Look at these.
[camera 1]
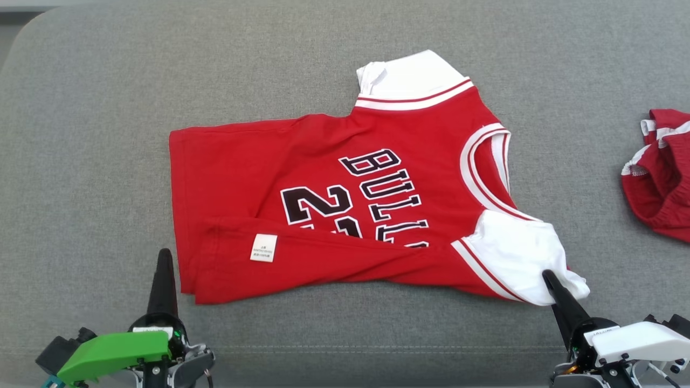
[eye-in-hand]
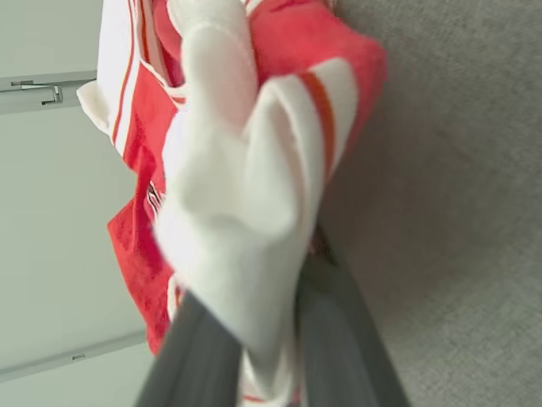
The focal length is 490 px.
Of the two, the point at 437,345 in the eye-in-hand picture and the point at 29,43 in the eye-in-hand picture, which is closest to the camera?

The point at 437,345 in the eye-in-hand picture

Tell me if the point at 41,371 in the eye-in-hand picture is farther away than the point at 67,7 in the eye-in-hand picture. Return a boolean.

True

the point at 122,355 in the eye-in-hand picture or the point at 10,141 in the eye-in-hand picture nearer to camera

The point at 10,141 in the eye-in-hand picture

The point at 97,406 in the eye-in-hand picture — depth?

Roughly 120.0 cm

